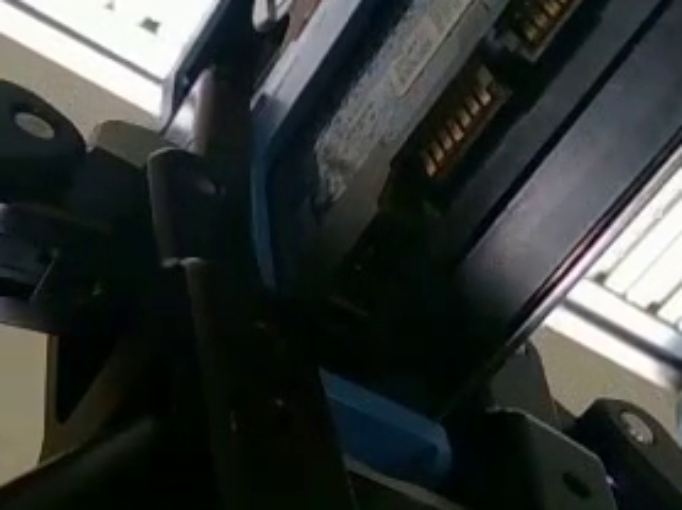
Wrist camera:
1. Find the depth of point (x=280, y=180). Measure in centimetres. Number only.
12.4
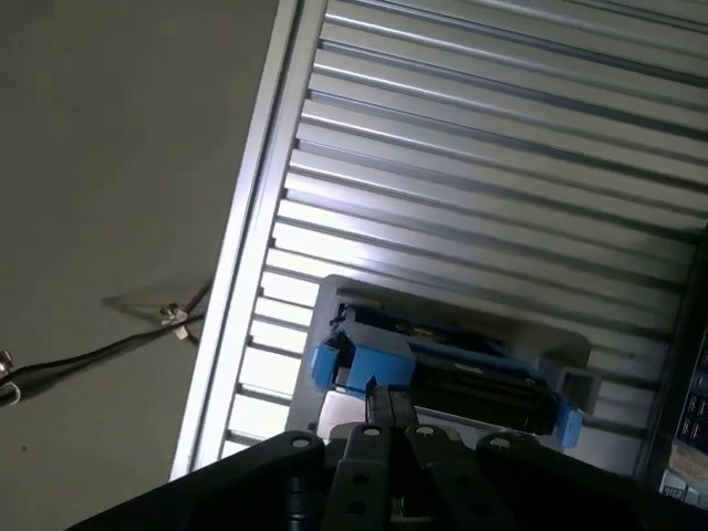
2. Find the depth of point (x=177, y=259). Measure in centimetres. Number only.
112.6
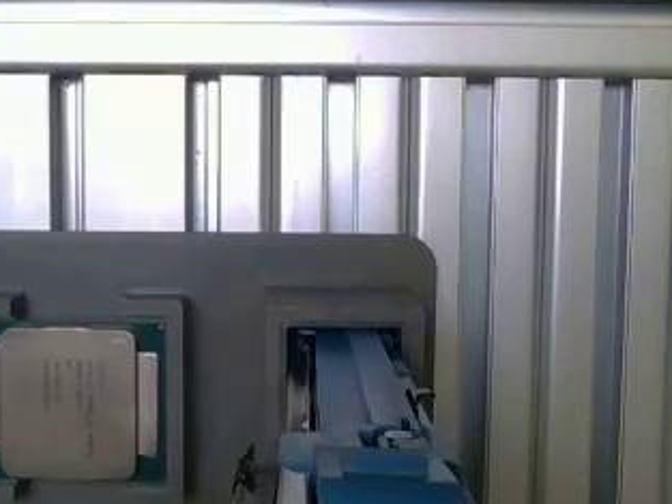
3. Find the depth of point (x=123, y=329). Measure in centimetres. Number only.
22.3
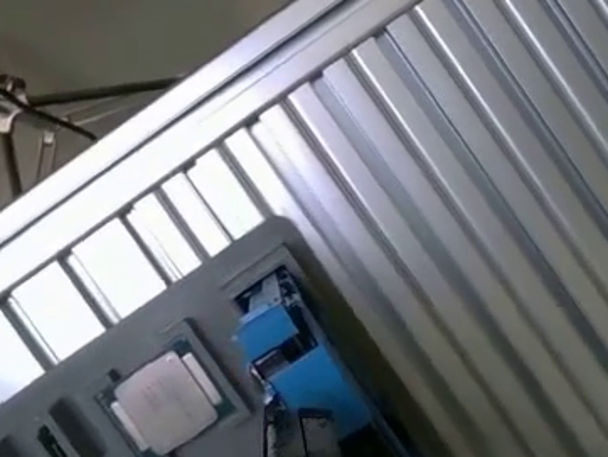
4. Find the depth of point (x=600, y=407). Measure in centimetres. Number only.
35.5
